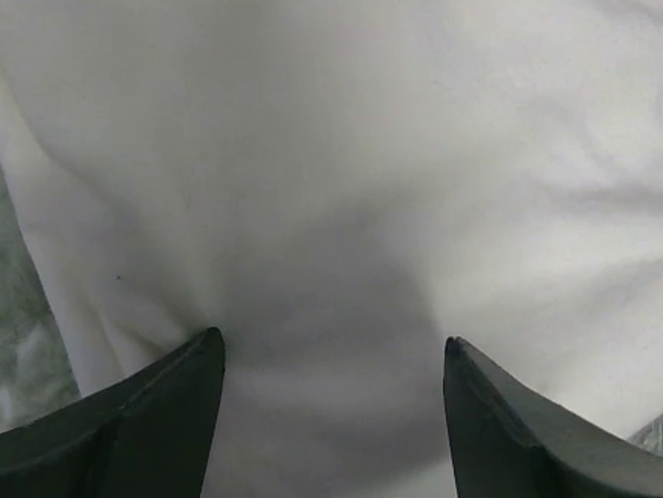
the point at (141, 442) depth (from camera) (m) ... 0.095
spatial distance the point at (425, 177) to the point at (171, 109) (m) ... 0.063
camera depth of the point at (430, 148) (m) ... 0.152
